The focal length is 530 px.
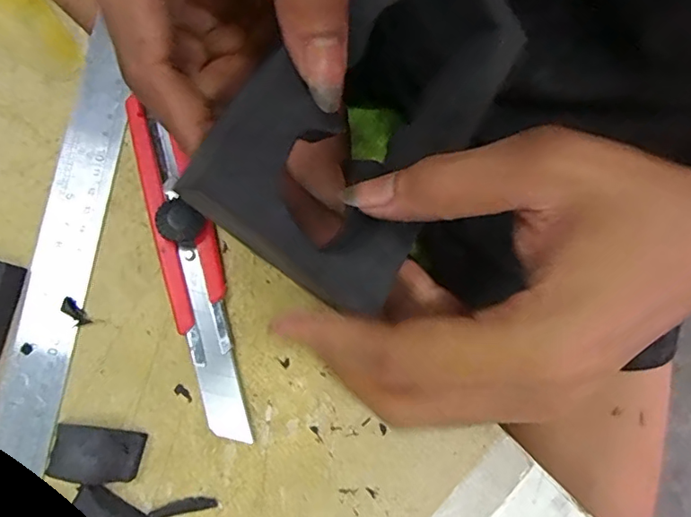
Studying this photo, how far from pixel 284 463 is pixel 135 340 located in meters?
0.09

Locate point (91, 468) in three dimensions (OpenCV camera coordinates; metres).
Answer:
(-0.109, 0.090, 0.228)

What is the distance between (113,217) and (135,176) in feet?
0.08

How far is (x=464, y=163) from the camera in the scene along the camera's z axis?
0.543 ft

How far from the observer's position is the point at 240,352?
256 mm

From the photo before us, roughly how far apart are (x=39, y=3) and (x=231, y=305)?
0.20 m

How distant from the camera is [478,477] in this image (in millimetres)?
247

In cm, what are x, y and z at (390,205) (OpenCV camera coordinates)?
(1.5, -1.7, 17.6)

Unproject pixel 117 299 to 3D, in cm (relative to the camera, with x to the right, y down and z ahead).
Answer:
(-11.2, 2.0, 26.2)

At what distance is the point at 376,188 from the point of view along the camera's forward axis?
0.595 feet

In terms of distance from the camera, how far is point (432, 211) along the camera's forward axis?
171mm

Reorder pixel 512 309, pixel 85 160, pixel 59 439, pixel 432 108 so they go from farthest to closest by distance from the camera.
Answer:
pixel 85 160, pixel 59 439, pixel 432 108, pixel 512 309

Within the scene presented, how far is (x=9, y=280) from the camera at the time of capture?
0.854 ft

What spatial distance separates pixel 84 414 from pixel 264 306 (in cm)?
9.7

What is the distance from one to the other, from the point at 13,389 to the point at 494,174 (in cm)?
23.8

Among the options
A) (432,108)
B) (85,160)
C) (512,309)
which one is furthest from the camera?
(85,160)

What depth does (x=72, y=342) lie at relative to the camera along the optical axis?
0.842 ft

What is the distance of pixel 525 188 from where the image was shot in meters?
0.16

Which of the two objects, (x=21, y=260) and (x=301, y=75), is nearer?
(x=301, y=75)

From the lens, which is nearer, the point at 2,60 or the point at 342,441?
the point at 342,441

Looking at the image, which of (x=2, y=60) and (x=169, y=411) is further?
(x=2, y=60)

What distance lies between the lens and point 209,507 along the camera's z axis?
0.24m
